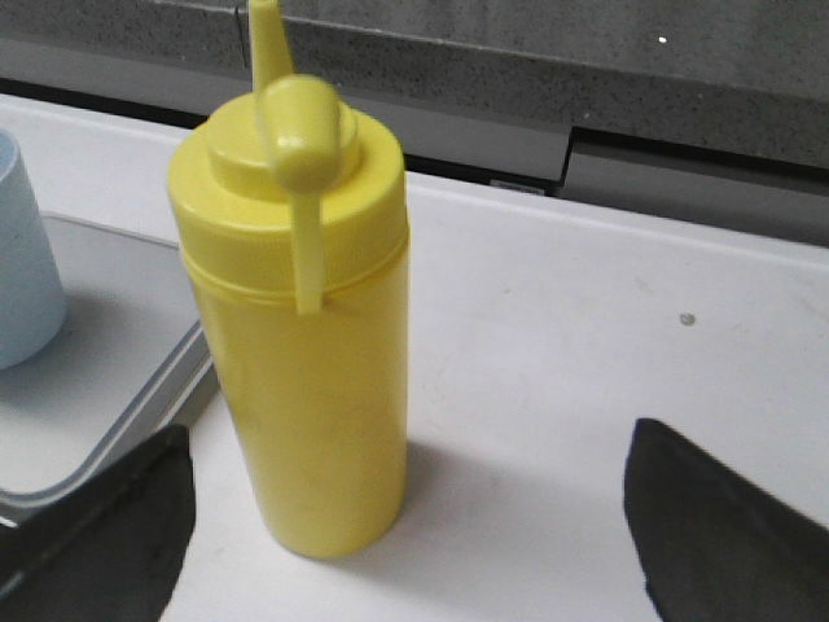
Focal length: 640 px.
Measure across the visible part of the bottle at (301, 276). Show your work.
Physical size ≈ 5.6 cm
Edge pixels: (196, 298), (407, 255)
Apparent size = sqrt((407 - 196)^2 + (298 - 255)^2) = 215 px
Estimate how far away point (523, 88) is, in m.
0.38
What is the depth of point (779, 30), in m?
0.41
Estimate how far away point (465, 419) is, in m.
0.30
